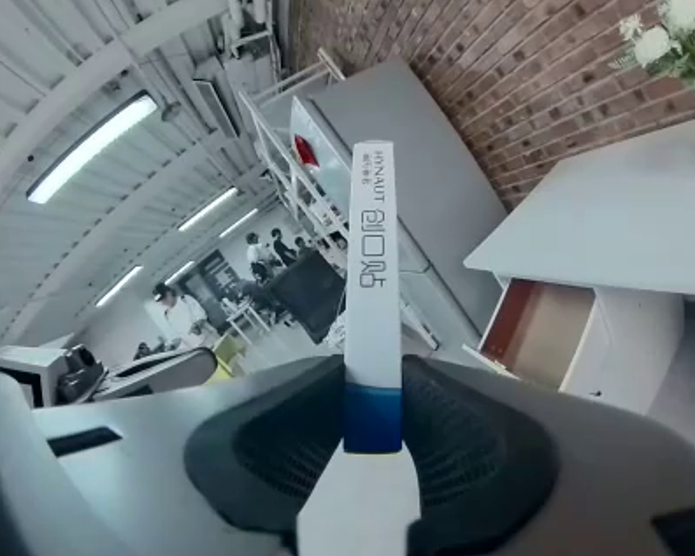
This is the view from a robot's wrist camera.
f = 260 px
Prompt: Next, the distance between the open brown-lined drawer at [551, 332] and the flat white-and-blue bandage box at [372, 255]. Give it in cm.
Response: 74.1 centimeters

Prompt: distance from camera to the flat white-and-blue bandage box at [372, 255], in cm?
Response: 11.1 centimeters

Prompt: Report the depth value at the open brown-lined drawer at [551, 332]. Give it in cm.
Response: 60.2 centimeters

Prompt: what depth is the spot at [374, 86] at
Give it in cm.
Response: 88.7 centimeters

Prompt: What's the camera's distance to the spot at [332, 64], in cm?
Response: 133.2 centimeters

